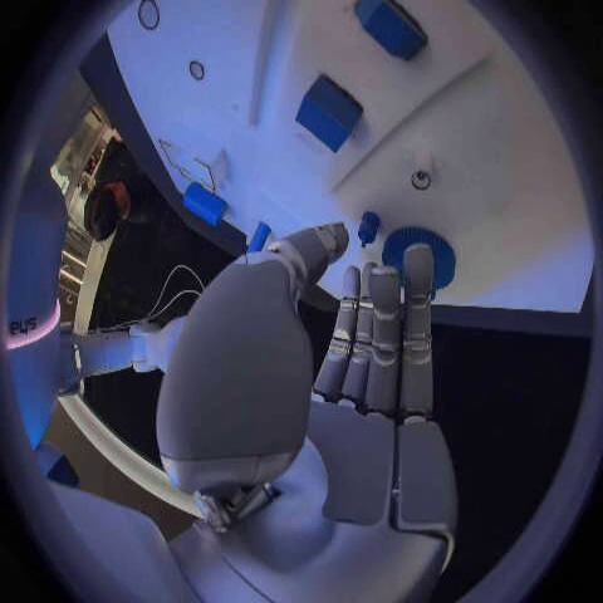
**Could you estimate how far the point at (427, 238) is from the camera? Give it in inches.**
3.7 inches

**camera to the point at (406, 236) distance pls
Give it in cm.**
10.4 centimetres

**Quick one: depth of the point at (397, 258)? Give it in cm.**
11.9 centimetres

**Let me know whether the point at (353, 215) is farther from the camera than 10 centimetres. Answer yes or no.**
yes

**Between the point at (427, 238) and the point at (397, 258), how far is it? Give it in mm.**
28 millimetres

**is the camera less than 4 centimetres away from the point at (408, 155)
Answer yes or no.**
no

